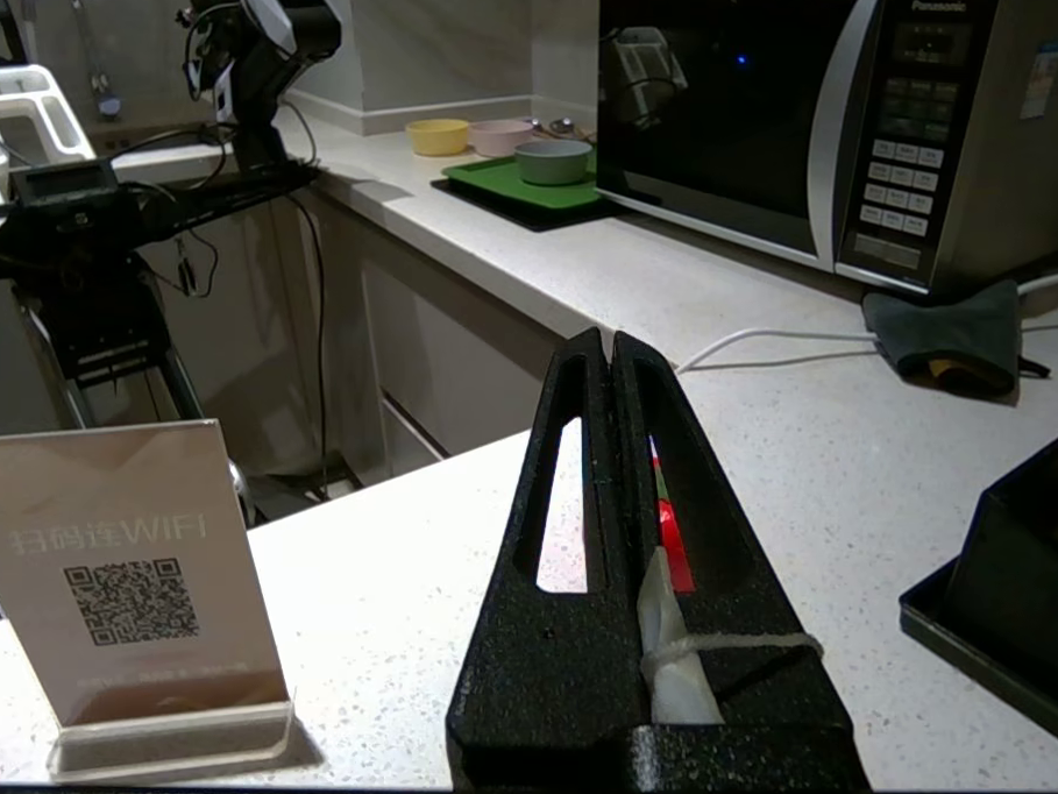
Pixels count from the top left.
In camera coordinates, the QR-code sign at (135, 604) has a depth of 301 mm.
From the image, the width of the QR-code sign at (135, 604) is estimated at 43 mm.
